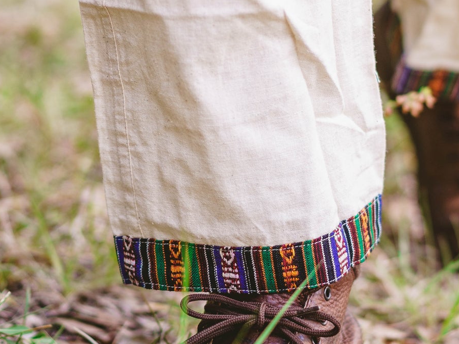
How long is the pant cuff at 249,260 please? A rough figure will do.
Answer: approximately 17 cm
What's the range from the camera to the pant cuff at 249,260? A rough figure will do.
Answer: approximately 80 cm
